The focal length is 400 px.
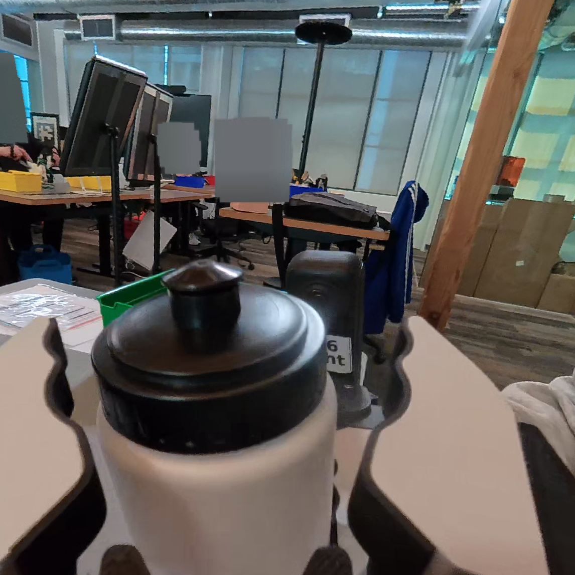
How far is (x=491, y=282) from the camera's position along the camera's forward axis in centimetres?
433.6

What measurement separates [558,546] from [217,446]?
6.9 centimetres

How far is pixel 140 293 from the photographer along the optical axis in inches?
24.63

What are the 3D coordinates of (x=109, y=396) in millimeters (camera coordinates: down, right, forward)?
(30, -48, 99)

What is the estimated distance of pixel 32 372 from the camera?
8.8 cm

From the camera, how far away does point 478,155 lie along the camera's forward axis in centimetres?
272.3

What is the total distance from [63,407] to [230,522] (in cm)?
5.3

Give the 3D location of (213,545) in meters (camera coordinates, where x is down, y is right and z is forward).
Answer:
(0.071, -0.020, 0.100)

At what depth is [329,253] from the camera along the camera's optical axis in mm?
250

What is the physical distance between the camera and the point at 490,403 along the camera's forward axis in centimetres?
9.2

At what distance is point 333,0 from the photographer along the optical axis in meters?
5.12

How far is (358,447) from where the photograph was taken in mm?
195

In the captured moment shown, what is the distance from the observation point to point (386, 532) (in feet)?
0.21

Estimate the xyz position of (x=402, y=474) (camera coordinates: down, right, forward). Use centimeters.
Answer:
(3.4, 2.0, 7.2)
